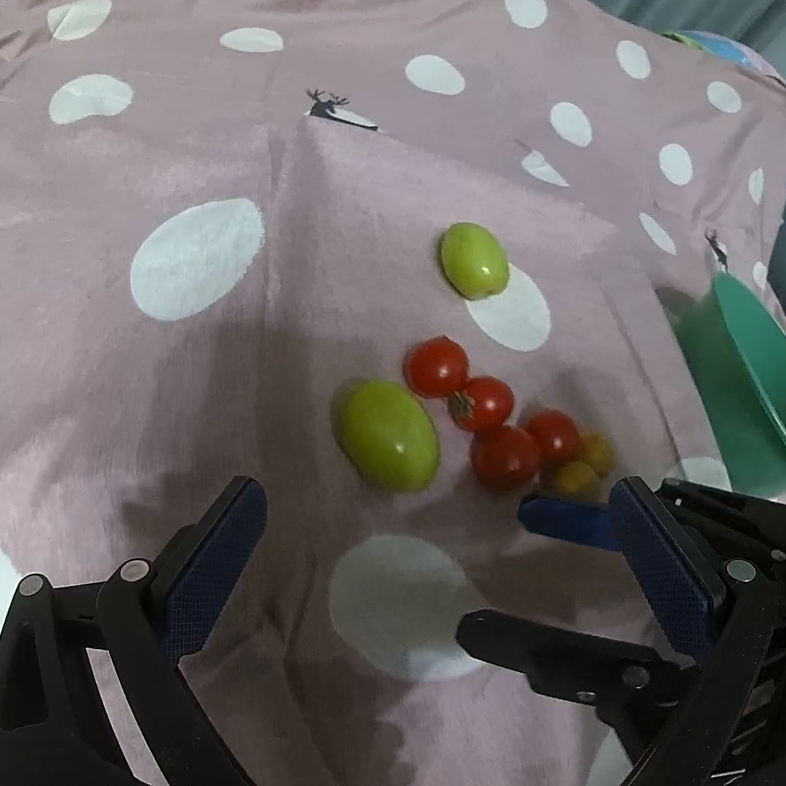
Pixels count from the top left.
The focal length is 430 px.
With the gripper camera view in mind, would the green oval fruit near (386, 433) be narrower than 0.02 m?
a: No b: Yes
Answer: a
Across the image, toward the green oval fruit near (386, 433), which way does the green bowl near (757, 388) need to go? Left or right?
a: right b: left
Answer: b
